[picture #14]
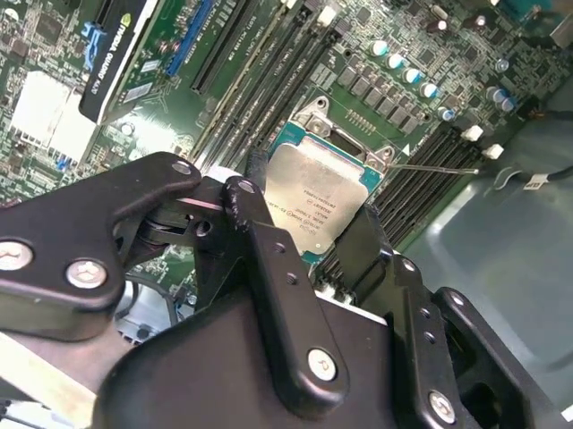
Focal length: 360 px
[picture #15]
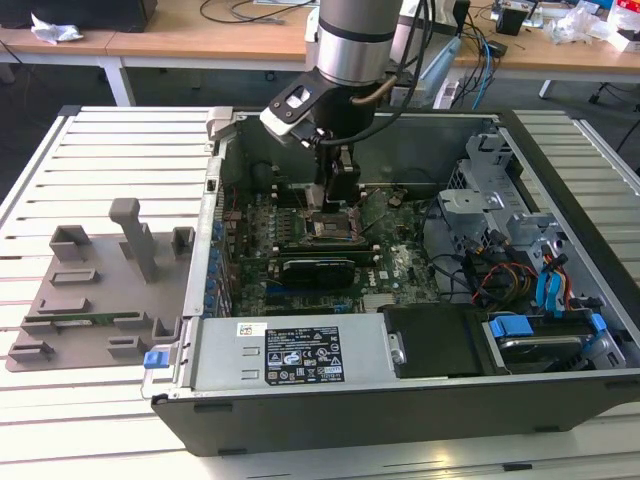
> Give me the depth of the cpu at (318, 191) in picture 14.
14 cm
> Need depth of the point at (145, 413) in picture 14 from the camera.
5 cm
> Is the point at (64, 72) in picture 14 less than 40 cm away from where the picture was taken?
yep
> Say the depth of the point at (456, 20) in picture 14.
21 cm
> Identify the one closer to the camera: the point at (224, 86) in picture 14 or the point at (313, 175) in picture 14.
the point at (313, 175) in picture 14
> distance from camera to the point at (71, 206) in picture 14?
7 cm
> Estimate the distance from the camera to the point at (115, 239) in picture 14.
8 cm
